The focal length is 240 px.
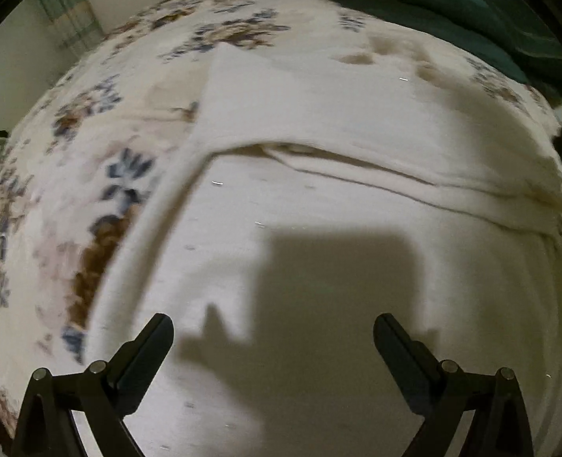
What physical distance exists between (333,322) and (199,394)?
0.346 ft

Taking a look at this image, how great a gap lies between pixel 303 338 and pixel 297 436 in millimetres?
73

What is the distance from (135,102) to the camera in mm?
271

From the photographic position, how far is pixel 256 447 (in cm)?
11.5

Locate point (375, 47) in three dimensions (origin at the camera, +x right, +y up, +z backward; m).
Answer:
(0.161, 0.308, -0.305)

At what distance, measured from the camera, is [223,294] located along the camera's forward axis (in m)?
0.16

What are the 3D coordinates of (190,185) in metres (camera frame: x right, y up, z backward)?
(-0.078, 0.039, -0.200)

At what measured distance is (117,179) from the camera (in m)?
0.21

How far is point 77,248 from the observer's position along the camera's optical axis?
0.18m

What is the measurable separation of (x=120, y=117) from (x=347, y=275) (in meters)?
0.34

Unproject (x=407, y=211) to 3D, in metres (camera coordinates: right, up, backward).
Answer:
(0.102, 0.015, -0.178)

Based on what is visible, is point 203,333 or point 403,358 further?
point 203,333

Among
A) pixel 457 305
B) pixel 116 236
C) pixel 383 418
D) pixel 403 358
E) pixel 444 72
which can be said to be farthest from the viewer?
pixel 444 72

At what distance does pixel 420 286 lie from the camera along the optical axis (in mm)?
155

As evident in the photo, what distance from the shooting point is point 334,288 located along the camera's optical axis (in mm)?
160

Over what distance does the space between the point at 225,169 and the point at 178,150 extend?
62 millimetres

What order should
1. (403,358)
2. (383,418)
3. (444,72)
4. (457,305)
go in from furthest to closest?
1. (444,72)
2. (457,305)
3. (383,418)
4. (403,358)

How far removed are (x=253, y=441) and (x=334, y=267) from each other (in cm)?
13.7

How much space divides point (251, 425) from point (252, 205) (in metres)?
0.16

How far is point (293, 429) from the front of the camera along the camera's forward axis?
12.1cm

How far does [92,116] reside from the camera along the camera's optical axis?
0.28 m

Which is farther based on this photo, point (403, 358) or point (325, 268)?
point (325, 268)
